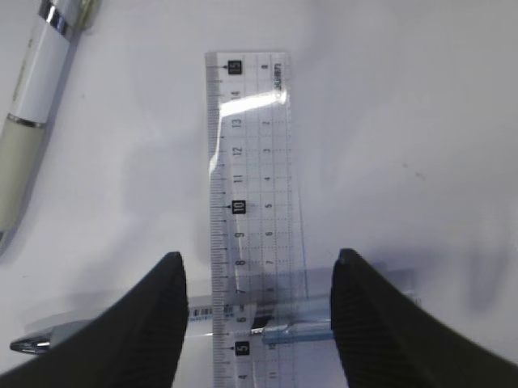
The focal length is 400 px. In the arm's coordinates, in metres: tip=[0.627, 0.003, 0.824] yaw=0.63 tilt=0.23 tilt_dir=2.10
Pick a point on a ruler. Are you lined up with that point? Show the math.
Ruler: at (256, 234)
Where the gripper would land: (253, 232)
Error right in the picture ≈ 0.001 m
Error up in the picture ≈ -0.001 m
Picture right, in the arm's axes = (cos(yaw), sin(yaw)) = (cos(0.63), sin(0.63)) = (0.808, 0.589)
Picture up, in the arm's axes = (-sin(yaw), cos(yaw)) = (-0.589, 0.808)
Move = error right × picture right + error up × picture up = 0.001 × (0.808, 0.589) + (-0.001) × (-0.589, 0.808) = (0.001, 0.000) m
Target = tip + move = (0.627, 0.003) + (0.001, 0.000) = (0.628, 0.003) m
Distance to move = √(0.001² + 0.000²) = 0.001 m
Lined up (within 0.02 m)? 0.001 < 0.02, so yes
